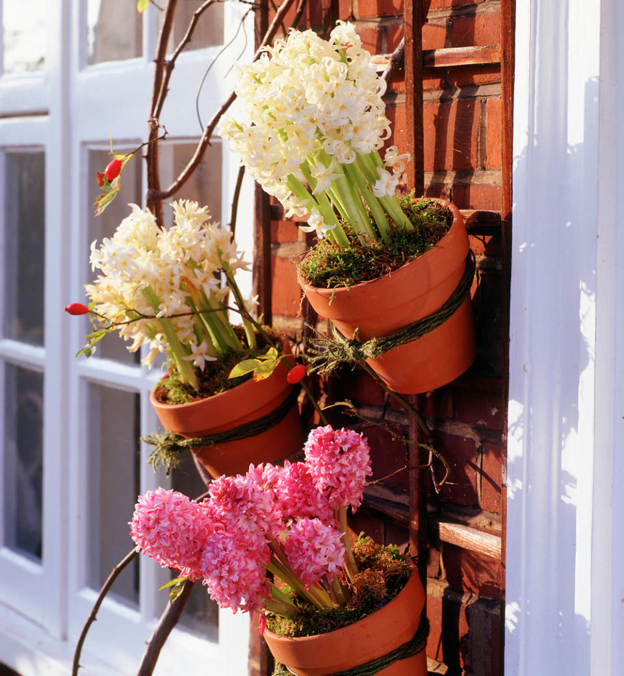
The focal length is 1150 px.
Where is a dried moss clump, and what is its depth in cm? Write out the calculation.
Location: (377, 254)
Edges: (305, 278), (452, 215)
Span in pixels = √((452 - 305)² + (278 - 215)²) = 160 px
Physical span ≈ 14.0 cm
Depth = focal length × physical span / span in pixels = 1150 × 14.0 / 160 = 100.6 cm
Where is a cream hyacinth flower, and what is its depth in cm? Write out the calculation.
Location: (318, 133)
Edges: (280, 39), (363, 241)
Span in pixels = √((363 - 280)² + (241 - 39)²) = 218 px
Physical span ≈ 18.1 cm
Depth = focal length × physical span / span in pixels = 1150 × 18.1 / 218 = 95.5 cm
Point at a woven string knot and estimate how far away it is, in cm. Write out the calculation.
Location: (376, 347)
Edges: (309, 369), (470, 290)
Span in pixels = √((470 - 309)² + (369 - 290)²) = 179 px
Physical span ≈ 15.9 cm
Depth = focal length × physical span / span in pixels = 1150 × 15.9 / 179 = 102.2 cm
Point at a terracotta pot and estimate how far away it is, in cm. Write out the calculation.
Location: (407, 308)
Edges: (367, 361), (468, 251)
Span in pixels = √((468 - 367)² + (361 - 251)²) = 149 px
Physical span ≈ 12.9 cm
Depth = focal length × physical span / span in pixels = 1150 × 12.9 / 149 = 99.6 cm
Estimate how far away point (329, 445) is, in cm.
101.4
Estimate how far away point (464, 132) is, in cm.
108.5
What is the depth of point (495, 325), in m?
1.073
